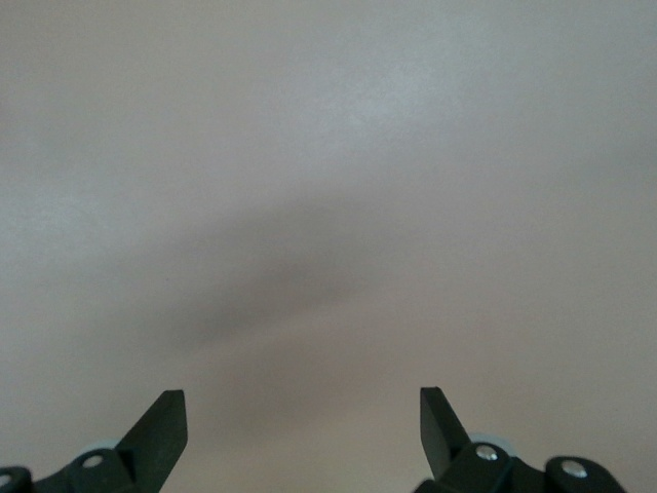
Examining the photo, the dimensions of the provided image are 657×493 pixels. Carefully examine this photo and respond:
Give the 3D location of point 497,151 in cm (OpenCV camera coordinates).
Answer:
(21.7, -12.6, 51.6)

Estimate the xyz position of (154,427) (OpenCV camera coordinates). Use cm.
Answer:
(-5.5, 5.6, 12.3)

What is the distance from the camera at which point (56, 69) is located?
488 millimetres

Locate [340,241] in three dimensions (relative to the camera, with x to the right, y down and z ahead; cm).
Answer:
(1.2, -0.8, 54.3)

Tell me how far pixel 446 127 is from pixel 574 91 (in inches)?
6.57

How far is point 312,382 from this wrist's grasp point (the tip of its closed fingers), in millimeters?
449

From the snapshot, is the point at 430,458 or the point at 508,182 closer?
the point at 430,458

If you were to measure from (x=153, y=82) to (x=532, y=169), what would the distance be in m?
0.50

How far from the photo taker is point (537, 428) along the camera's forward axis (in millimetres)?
613

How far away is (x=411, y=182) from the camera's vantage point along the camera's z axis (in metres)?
0.53

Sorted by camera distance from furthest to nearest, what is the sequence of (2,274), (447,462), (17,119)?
1. (2,274)
2. (17,119)
3. (447,462)

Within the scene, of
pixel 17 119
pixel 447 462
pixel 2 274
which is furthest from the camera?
pixel 2 274

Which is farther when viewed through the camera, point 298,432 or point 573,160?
point 298,432

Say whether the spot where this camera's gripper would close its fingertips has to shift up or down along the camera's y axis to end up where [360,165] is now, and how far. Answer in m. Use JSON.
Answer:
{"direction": "up", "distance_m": 0.167}

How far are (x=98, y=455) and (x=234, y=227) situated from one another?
443 mm

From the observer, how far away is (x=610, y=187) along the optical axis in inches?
20.75

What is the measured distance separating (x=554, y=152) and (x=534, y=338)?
0.26 meters

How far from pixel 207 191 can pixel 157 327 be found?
21.0cm

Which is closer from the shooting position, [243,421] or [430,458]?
[430,458]

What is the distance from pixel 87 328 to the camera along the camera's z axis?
564 mm

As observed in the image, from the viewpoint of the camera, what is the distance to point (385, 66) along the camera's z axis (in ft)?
1.61

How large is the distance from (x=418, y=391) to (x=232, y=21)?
1.848 feet

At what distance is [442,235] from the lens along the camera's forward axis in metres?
0.54

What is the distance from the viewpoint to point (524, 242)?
0.55 m

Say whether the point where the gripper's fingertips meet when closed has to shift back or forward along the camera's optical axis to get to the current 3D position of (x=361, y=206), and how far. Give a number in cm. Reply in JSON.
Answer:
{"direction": "forward", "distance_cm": 36.8}

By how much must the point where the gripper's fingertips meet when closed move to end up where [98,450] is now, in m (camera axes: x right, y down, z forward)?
(-0.053, -0.004, -0.056)

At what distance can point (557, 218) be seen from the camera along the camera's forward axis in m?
0.54
